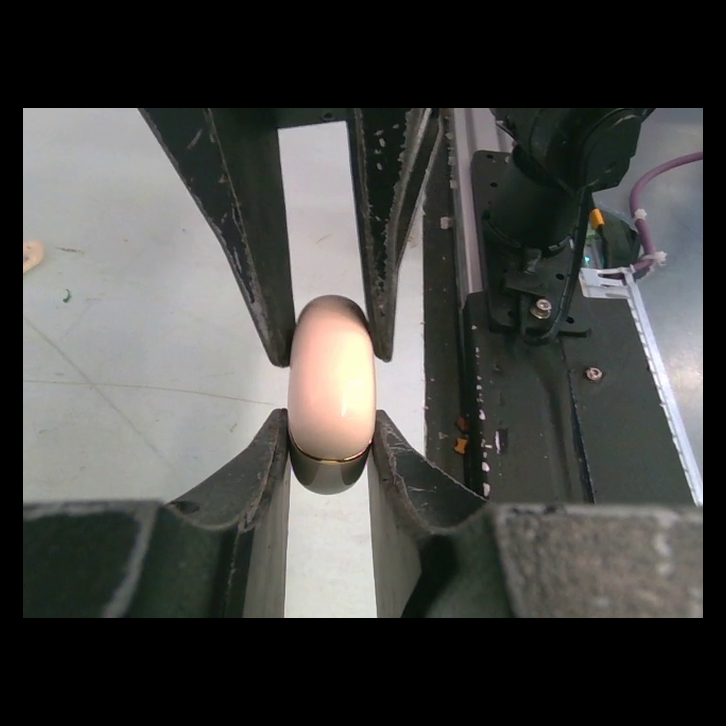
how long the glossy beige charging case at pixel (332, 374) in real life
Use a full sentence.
At its longest, the glossy beige charging case at pixel (332, 374) measures roughly 55 mm.
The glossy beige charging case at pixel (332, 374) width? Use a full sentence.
In reality, the glossy beige charging case at pixel (332, 374) is 22 mm wide.
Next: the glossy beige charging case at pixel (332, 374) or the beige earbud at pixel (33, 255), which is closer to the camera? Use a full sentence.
For the glossy beige charging case at pixel (332, 374) versus the beige earbud at pixel (33, 255), closer to the camera is the glossy beige charging case.
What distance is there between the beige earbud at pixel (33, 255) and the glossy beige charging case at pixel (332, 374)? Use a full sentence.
The 3D distance between the beige earbud at pixel (33, 255) and the glossy beige charging case at pixel (332, 374) comes to 325 mm.
